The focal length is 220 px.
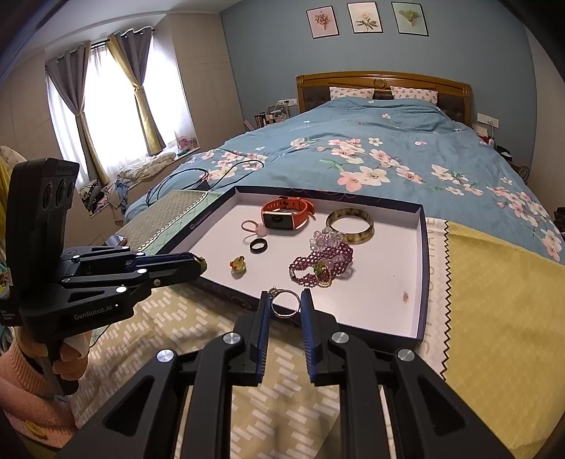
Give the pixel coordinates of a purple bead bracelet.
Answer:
(323, 263)

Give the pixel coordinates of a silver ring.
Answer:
[285,304]

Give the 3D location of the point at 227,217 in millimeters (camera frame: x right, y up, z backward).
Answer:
(-90, 44, -342)

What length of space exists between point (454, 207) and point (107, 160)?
9.046ft

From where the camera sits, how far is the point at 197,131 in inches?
83.95

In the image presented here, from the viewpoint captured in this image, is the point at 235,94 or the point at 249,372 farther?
the point at 235,94

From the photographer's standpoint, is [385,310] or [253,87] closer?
[385,310]

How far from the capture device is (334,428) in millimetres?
108

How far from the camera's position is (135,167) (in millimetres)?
1755

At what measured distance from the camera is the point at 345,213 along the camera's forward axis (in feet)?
0.959

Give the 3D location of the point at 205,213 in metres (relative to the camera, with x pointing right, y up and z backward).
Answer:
(-0.120, 0.047, -0.316)

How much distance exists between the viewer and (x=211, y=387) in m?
0.054

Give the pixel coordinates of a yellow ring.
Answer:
(238, 264)

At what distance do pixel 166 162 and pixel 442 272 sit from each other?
8.004ft

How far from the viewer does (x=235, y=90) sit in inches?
92.17

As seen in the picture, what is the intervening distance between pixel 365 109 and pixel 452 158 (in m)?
1.050

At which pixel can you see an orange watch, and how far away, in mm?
[286, 214], 273 mm

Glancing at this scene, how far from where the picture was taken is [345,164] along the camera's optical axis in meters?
0.553

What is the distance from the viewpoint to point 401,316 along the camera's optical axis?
166mm

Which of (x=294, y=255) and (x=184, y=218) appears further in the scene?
(x=184, y=218)

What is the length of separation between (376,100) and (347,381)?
2.057 metres

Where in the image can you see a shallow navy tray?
(422, 254)
